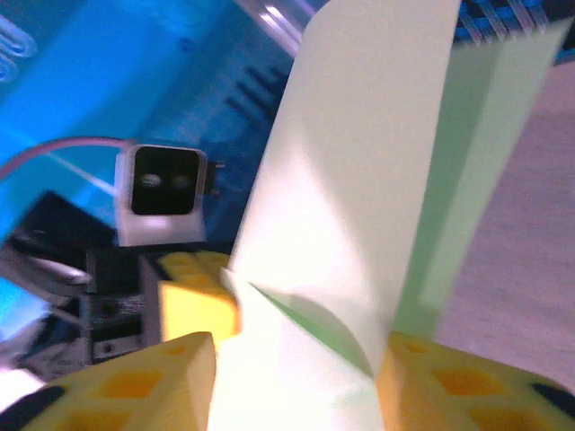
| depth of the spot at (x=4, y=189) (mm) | 568 |
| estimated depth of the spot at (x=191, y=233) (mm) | 225 |
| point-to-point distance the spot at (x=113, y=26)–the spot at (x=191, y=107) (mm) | 194 |
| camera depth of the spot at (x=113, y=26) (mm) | 641 |
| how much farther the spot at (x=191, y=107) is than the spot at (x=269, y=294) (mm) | 607 |
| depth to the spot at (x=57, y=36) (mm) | 598 |
